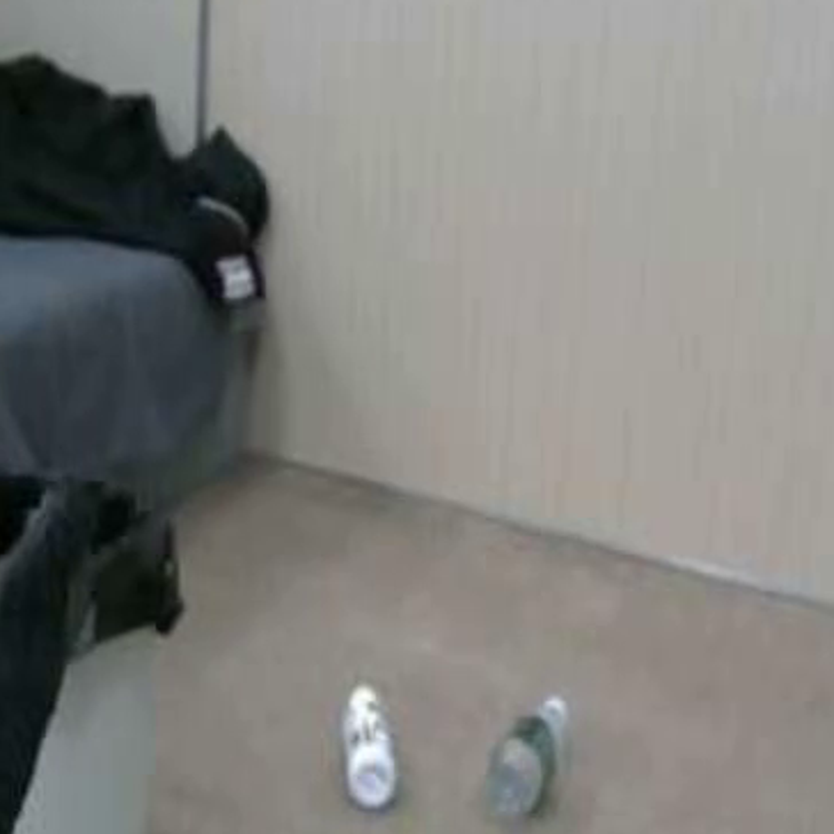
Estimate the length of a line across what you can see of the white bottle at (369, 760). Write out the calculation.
True size ≈ 12.2 cm
Endpoints: (363, 685), (374, 808)
Apparent size = √((374 - 363)² + (808 - 685)²) = 123 px
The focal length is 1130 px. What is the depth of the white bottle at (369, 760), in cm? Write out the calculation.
Depth = focal length · true size / apparent size = 1130 · 12.2 / 123 = 112.1 cm
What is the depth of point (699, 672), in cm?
145.6
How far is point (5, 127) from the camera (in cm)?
176.0
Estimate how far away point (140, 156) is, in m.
1.78
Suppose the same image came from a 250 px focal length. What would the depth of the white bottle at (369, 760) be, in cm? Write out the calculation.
Depth = focal length · true size / apparent size = 250 · 12.2 / 123 = 24.8 cm
